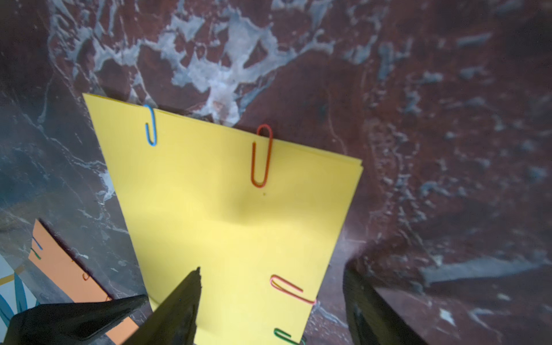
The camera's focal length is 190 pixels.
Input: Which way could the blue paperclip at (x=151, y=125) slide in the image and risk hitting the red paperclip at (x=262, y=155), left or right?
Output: right
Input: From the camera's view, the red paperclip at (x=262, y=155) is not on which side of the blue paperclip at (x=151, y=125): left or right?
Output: left
